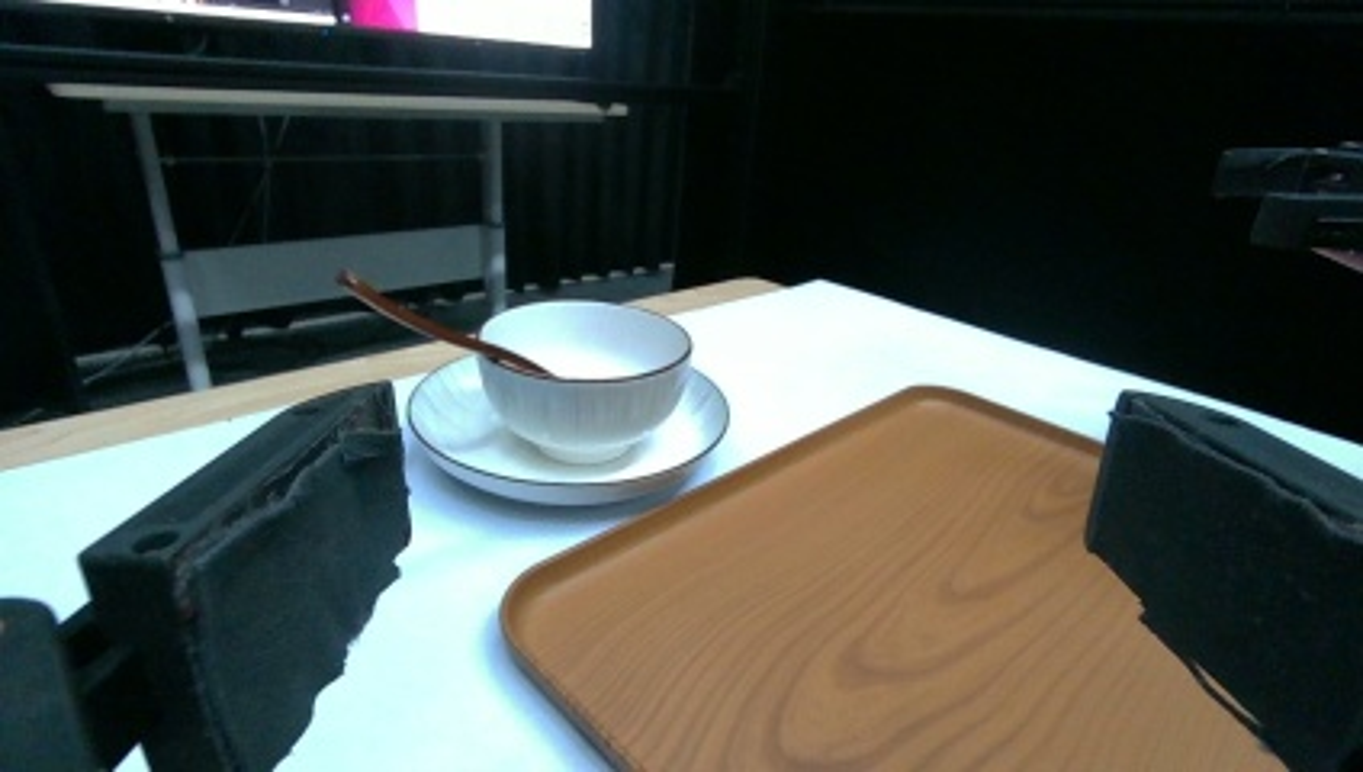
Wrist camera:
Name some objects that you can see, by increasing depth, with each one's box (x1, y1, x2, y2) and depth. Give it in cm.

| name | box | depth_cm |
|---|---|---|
| brown wooden tray | [501, 389, 1283, 769] | 31.8 |
| white plate | [408, 357, 730, 505] | 40.4 |
| white bowl | [479, 302, 691, 463] | 42.0 |

